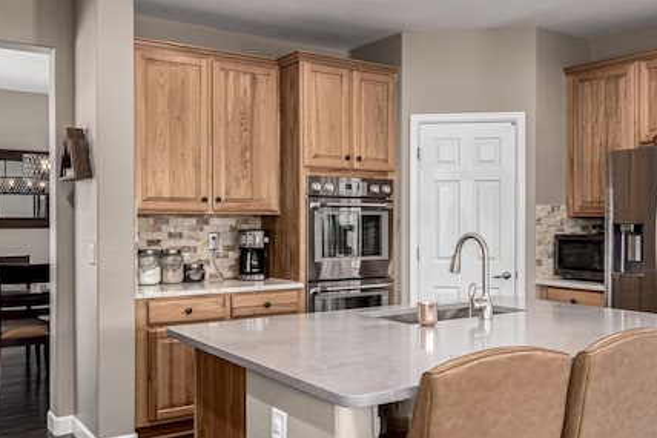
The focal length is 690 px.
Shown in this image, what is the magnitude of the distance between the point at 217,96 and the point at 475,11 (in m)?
1.78

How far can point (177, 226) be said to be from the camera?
4782 mm

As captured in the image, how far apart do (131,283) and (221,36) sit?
2025mm

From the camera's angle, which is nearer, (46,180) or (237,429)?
(237,429)

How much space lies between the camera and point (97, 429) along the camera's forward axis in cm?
384

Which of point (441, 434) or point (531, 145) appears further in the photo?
point (531, 145)

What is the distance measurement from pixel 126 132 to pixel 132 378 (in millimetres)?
1384

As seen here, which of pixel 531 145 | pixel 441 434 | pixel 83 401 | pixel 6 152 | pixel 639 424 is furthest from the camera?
pixel 6 152

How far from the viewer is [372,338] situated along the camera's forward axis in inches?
96.4

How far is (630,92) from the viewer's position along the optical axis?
14.9 feet

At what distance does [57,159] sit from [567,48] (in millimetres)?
3611

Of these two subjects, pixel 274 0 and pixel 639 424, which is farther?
pixel 274 0

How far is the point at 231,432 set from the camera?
2.34 meters

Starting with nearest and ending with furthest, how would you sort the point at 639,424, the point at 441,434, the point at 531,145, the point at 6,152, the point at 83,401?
the point at 441,434, the point at 639,424, the point at 83,401, the point at 531,145, the point at 6,152

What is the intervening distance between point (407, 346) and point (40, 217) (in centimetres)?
619

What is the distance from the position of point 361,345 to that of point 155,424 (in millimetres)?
2221

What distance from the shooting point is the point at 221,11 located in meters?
4.57

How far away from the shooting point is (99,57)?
385 cm

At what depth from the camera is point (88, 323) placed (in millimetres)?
3997

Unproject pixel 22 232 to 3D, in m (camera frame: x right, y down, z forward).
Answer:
(-3.19, 0.15, 7.37)

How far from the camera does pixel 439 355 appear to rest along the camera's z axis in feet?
7.04

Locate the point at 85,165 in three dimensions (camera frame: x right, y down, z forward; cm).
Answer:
(-133, -29, 387)

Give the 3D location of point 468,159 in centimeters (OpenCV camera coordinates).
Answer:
(102, -44, 497)
